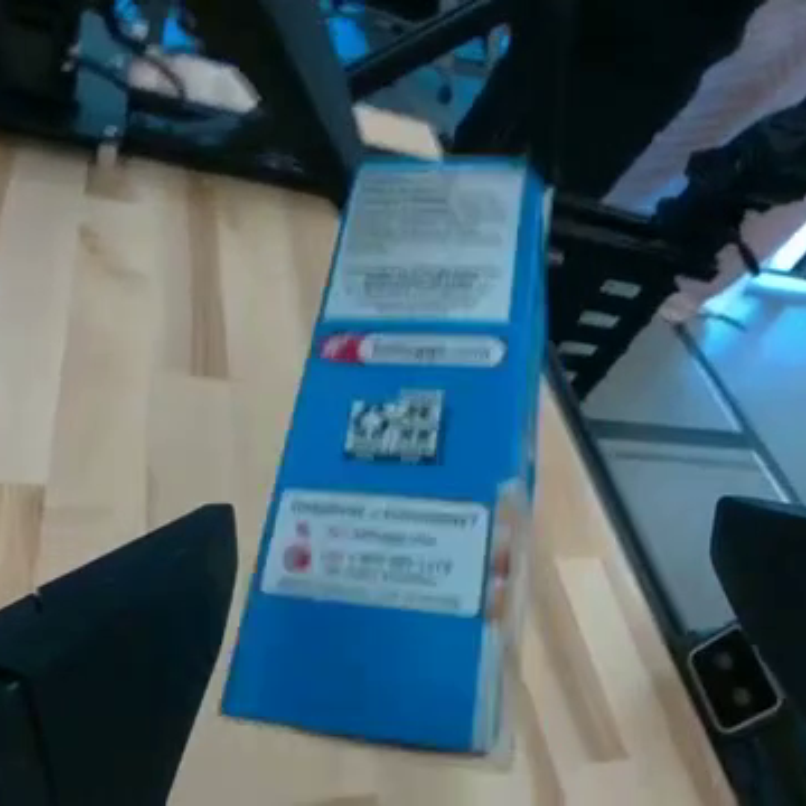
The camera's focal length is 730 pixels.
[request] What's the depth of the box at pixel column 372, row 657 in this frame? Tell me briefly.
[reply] 11.2 cm or so.
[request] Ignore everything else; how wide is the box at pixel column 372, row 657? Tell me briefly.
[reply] Just about 4.3 cm.
